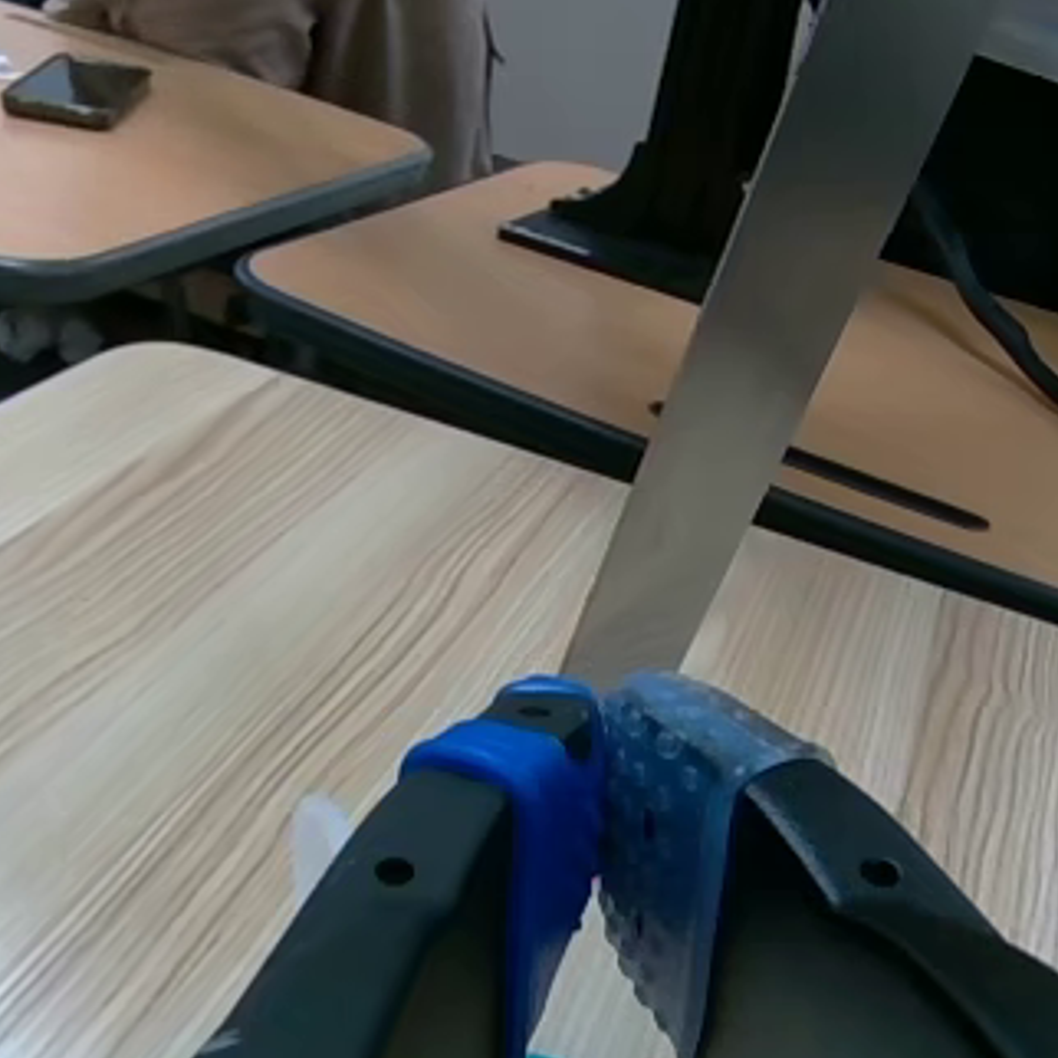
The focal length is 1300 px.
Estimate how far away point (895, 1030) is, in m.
0.080
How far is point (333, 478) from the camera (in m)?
0.562
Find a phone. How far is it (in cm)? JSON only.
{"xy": [77, 90], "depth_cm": 94.3}
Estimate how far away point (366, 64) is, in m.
1.197
